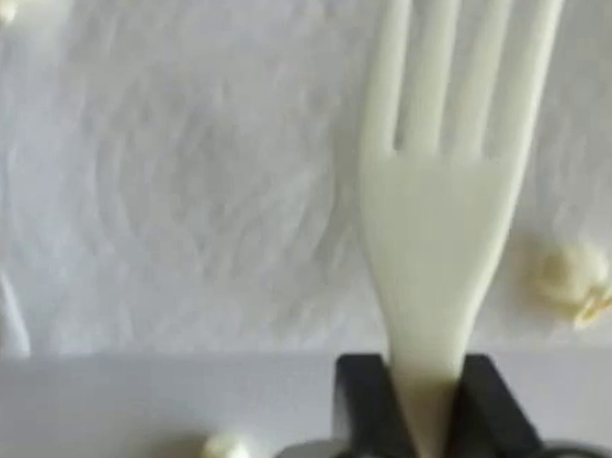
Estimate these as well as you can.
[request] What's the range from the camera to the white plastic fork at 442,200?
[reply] It's roughly 0.170 m from the lens.
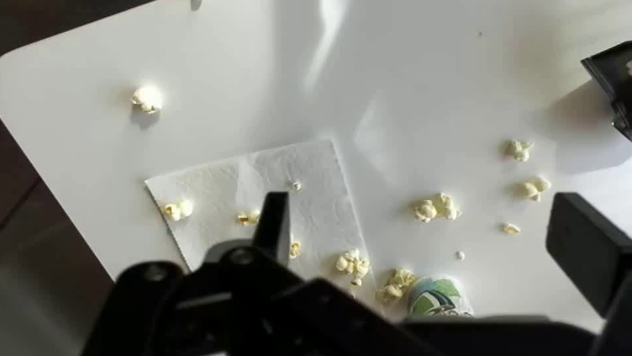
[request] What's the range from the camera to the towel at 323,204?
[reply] It's roughly 0.465 m from the lens.
